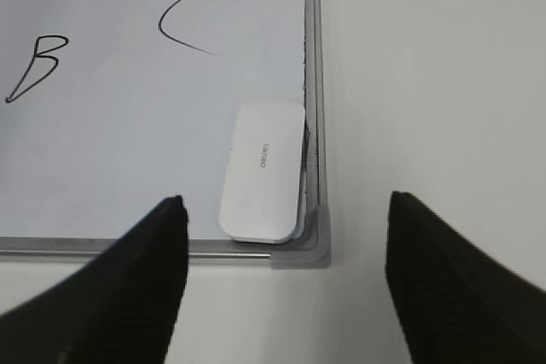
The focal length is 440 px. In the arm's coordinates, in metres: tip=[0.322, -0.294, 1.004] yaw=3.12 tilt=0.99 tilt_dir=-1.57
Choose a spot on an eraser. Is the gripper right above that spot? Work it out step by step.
Eraser: at (262, 173)
Where the gripper would land: (288, 339)
Offset right in the image ≈ -0.018 m
Offset up in the image ≈ 0.114 m
Image right, in the arm's axes = (cos(yaw), sin(yaw)) = (cos(3.12), sin(3.12)) = (-1.000, 0.022)
Image up, in the arm's axes = (-sin(yaw), cos(yaw)) = (-0.022, -1.000)
Move = offset right × image right + offset up × image up = -0.018 × (-1.000, 0.022) + 0.114 × (-0.022, -1.000) = (0.015, -0.114) m
Goal = tip + move = (0.322, -0.294) + (0.015, -0.114) = (0.337, -0.408) m
Length of the move = √(0.015² + (-0.114)²) = 0.115 m
Lined up (within 0.02 m)? 0.115 ≥ 0.02, so no
